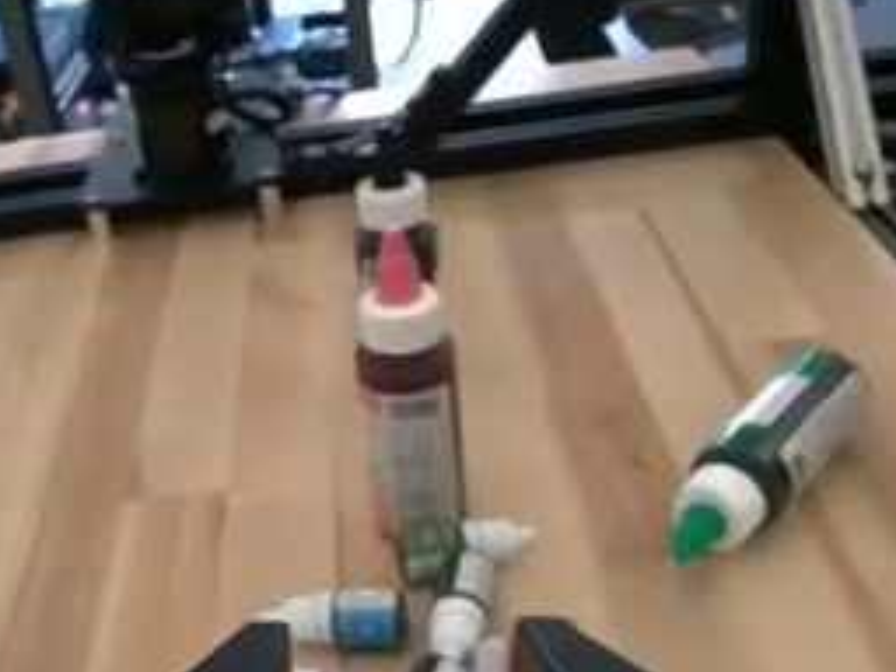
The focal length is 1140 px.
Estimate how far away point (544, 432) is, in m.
0.470
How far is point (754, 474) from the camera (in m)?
0.383
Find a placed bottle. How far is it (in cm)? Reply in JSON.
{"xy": [792, 428], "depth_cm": 39.4}
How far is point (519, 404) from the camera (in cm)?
48.9
